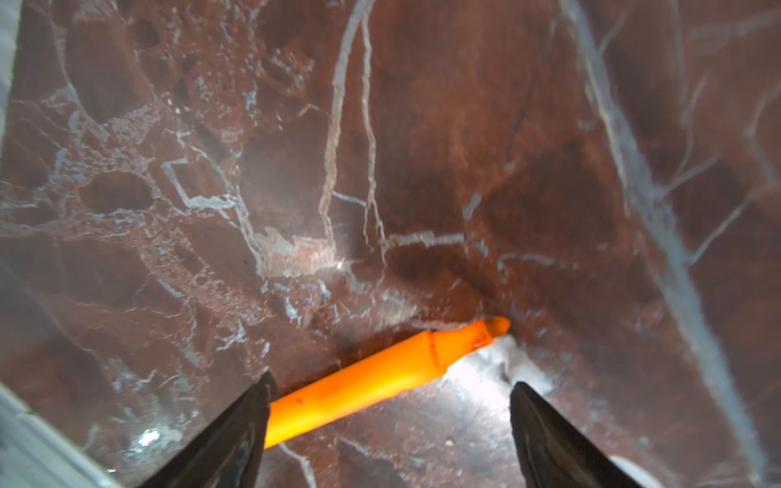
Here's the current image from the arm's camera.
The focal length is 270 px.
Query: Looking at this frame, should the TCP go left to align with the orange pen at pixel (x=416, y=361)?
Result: no
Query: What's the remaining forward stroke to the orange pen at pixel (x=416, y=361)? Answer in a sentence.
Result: Ignoring sideways offset, the orange pen at pixel (x=416, y=361) is ahead of the fingertips along the gripper's axis by 10 mm.
